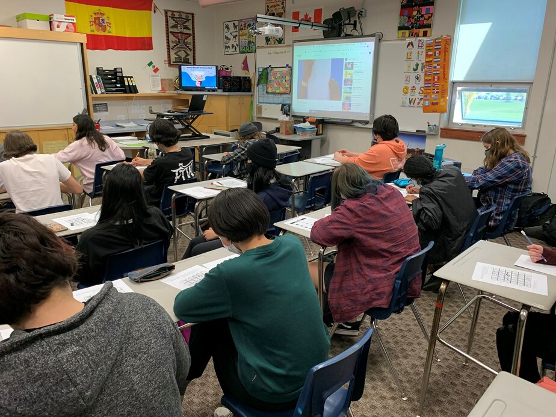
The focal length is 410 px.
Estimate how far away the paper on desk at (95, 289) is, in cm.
165.0
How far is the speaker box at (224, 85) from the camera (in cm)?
760.2
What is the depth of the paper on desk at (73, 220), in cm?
251.9
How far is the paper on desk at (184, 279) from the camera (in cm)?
181.0
